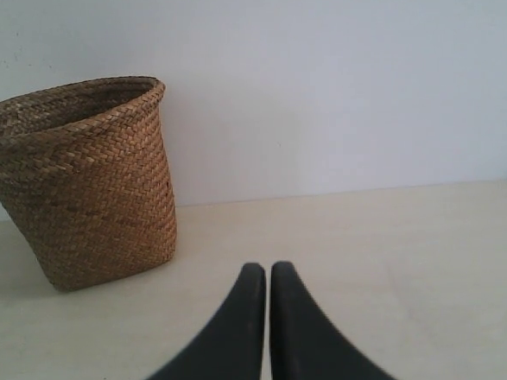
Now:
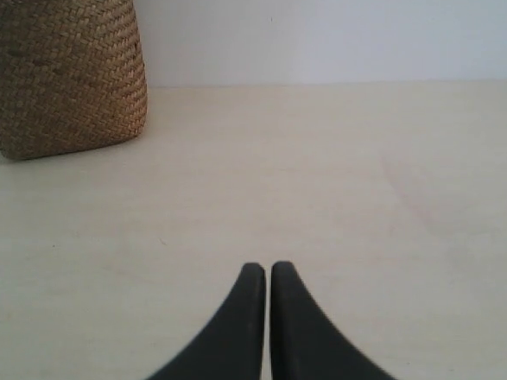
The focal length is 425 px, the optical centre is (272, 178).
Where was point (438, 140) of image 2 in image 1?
[436, 248]
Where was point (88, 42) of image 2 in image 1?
[130, 192]
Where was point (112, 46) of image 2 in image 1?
[149, 190]
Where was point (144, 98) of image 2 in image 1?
[174, 226]
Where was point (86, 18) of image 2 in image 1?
[129, 174]
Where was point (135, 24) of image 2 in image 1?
[166, 166]
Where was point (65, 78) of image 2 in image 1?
[111, 222]
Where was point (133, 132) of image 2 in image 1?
[166, 258]
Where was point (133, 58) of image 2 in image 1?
[166, 195]
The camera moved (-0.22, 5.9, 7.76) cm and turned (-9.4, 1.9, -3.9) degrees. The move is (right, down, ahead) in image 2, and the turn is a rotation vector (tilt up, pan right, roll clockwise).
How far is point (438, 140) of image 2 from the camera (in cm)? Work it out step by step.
Same point in image 1: (436, 248)
Lens distortion: small
Without the rotation = (436, 248) rotated by (9.4, -1.9, 3.9) degrees = (415, 187)
Disparity in y = 187 - 140 = 47 px
Pixels from centre = 187 - 178 = 9 px
Depth = (focal length * move down - pixels from centre * move ahead) / disparity = (425 * 5.9 - 9 * 7.76) / 47 = (2507.5 - 69.84) / 47 = 2437.66 / 47 = 51.9 cm
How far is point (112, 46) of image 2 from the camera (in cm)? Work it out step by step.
Same point in image 1: (149, 190)
Lens distortion: small
Without the rotation = (149, 190) rotated by (9.4, -1.9, 3.9) degrees = (134, 111)
Disparity in y = 111 - 46 = 65 px
Pixels from centre = 111 - 178 = -67 px
Depth = (focal length * move down - pixels from centre * move ahead) / disparity = (425 * 5.9 - (-67) * 7.76) / 65 = (2507.5 - (-519.92)) / 65 = 3027.42 / 65 = 46.6 cm
